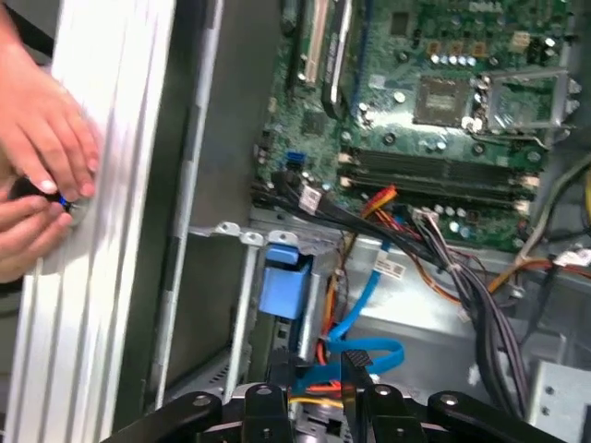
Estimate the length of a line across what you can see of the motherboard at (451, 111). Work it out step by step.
Real size ≈ 24.9 cm
Opposite edges: (274, 79), (567, 132)
Apparent size = √((567 − 274)² + (132 − 79)²) = 298 px
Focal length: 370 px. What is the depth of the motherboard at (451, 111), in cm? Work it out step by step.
Depth = focal length × real size / apparent size = 370 × 24.9 / 298 = 30.9 cm
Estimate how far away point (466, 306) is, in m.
0.254
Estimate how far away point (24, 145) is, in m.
0.372
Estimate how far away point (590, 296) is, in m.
0.199
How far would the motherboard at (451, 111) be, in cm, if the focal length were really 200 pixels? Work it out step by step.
Depth = focal length × real size / apparent size = 200 × 24.9 / 298 = 16.7 cm
